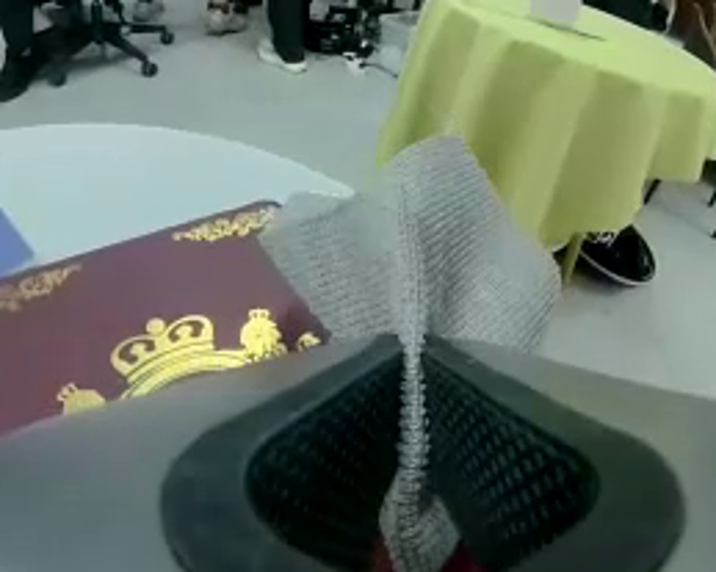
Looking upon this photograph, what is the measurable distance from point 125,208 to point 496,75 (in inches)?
19.42

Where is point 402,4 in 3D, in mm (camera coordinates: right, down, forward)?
(270, -1846, 2319)

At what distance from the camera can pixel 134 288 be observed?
6.31 inches

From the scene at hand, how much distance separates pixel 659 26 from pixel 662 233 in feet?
3.308

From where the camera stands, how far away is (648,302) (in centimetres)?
116.4

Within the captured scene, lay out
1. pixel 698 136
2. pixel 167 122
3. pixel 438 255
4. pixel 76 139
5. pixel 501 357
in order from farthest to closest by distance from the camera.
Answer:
1. pixel 167 122
2. pixel 698 136
3. pixel 76 139
4. pixel 438 255
5. pixel 501 357

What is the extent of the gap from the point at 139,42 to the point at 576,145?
6.700 feet

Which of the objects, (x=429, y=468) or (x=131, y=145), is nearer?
(x=429, y=468)

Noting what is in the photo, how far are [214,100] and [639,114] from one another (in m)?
1.495

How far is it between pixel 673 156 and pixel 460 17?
39.7 centimetres

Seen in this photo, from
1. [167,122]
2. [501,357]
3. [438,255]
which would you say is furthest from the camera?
[167,122]

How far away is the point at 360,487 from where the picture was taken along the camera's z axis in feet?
0.357

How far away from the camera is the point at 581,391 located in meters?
0.081

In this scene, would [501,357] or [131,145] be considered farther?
[131,145]

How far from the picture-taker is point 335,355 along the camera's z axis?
0.111 m

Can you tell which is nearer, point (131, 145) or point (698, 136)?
point (131, 145)

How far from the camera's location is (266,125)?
57.05 inches

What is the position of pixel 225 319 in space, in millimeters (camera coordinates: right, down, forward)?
(-49, 14, 161)

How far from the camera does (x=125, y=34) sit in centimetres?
141.8

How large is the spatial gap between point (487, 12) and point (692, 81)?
13.83 inches

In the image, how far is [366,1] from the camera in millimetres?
2470

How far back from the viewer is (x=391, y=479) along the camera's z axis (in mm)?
121

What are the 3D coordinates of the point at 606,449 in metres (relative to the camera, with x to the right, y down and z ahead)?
(0.038, 0.028, 0.062)
